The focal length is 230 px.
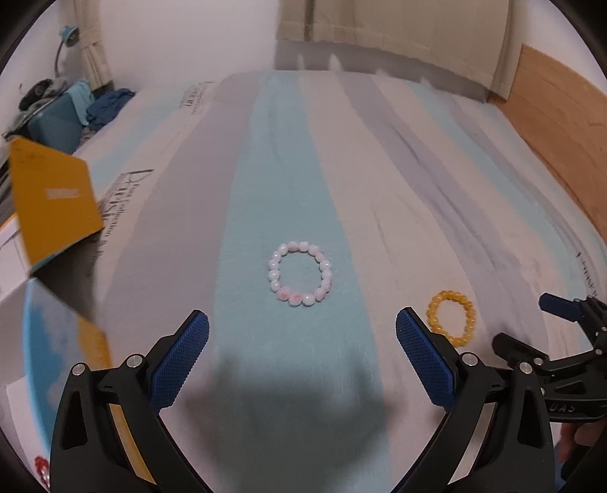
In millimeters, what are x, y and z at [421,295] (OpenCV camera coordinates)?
(129, 50, 225)

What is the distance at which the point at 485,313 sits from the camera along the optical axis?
0.683ft

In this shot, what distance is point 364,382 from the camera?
17.2 centimetres

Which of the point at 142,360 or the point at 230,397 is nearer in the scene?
the point at 142,360

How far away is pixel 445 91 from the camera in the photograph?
825 mm

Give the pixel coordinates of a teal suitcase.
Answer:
(57, 121)

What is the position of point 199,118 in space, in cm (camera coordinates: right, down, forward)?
(-28.3, -36.3, 53.0)

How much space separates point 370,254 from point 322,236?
0.059 metres

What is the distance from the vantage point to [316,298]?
218mm

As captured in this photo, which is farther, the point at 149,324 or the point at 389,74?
the point at 389,74

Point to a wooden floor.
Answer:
[562, 144]

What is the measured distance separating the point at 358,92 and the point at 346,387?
83.5 cm

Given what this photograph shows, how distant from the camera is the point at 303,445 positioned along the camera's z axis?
138 millimetres

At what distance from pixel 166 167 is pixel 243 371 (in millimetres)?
391

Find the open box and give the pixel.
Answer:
(57, 334)

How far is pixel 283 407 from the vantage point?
0.519ft

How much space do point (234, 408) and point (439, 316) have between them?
217 millimetres

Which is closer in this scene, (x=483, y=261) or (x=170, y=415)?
(x=170, y=415)

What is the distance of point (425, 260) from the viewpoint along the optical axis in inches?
10.04

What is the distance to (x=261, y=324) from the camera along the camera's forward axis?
204 millimetres

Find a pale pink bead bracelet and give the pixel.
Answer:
[301,274]
